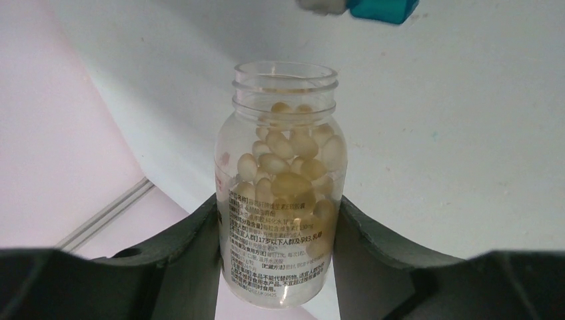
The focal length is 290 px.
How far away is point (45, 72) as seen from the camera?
48.5cm

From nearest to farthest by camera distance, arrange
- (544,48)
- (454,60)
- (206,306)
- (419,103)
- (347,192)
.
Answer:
(206,306) < (544,48) < (454,60) < (419,103) < (347,192)

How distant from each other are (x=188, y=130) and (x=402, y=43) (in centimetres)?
31.7

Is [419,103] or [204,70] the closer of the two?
[419,103]

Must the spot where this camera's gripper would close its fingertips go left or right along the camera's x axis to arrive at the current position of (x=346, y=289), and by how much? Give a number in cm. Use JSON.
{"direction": "right", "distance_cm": 2.4}

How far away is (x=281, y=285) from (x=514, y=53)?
13.8cm

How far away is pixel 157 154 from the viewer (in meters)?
0.579

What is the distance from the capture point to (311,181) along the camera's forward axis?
9.0 cm

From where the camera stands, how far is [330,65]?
0.609 ft

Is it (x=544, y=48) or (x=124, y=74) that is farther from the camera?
(x=124, y=74)

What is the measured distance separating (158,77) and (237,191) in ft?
1.021

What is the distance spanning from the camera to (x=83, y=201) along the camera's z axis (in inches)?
27.17

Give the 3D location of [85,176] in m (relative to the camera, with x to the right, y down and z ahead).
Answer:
(-0.460, 0.037, 0.656)

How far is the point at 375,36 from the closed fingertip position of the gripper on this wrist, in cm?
10.1

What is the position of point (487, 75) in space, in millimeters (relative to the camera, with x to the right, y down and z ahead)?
(96, -40, 135)

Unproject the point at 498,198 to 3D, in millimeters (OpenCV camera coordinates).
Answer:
(130, 23, 173)

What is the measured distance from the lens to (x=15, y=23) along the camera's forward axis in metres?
0.422

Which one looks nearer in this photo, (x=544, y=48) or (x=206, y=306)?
(x=206, y=306)

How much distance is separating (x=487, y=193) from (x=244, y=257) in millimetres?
158

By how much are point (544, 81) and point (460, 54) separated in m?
0.035

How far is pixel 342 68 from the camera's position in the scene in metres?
0.182

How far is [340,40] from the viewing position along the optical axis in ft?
0.557

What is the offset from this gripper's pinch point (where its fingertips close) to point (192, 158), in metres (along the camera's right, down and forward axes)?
(-0.149, -0.022, 0.317)

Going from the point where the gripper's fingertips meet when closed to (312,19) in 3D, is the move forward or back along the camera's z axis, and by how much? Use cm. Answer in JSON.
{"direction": "forward", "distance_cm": 2.3}

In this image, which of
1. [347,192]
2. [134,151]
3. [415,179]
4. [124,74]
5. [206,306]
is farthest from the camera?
[134,151]

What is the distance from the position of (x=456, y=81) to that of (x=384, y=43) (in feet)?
0.137

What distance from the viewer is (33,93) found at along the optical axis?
1.599 ft
